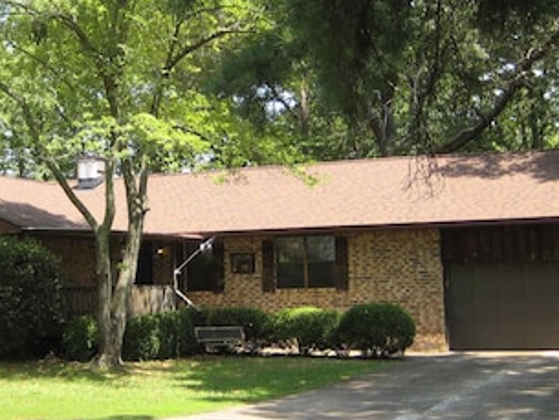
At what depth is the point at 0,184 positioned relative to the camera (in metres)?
28.4

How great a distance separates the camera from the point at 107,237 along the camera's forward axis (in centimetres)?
2130

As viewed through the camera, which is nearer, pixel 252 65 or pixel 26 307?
pixel 252 65

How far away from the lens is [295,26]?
919cm

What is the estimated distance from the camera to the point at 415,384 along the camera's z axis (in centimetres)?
1840

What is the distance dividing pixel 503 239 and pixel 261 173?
8531mm

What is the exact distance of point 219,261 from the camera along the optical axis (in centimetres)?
2807

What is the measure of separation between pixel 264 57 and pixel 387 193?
17.6 metres

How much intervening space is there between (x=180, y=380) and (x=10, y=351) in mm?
5399

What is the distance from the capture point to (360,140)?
41.6 metres

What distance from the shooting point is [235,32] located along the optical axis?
1996 cm

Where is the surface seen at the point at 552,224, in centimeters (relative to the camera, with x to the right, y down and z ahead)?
(627, 34, 2486)

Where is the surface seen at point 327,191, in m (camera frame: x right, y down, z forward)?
(1.27, -0.49, 28.57)

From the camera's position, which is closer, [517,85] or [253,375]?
[253,375]

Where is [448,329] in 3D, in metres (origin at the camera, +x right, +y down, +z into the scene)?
(4.06, 2.88, 25.84)

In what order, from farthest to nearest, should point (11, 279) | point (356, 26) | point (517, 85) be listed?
point (517, 85) → point (11, 279) → point (356, 26)

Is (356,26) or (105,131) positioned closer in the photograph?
(356,26)

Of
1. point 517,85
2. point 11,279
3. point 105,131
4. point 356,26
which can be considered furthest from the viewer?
point 517,85

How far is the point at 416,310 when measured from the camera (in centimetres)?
2593

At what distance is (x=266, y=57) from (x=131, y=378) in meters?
10.6

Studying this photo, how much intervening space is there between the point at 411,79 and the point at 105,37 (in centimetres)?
1116

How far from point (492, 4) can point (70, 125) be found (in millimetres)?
12579

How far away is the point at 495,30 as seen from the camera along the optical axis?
365 inches
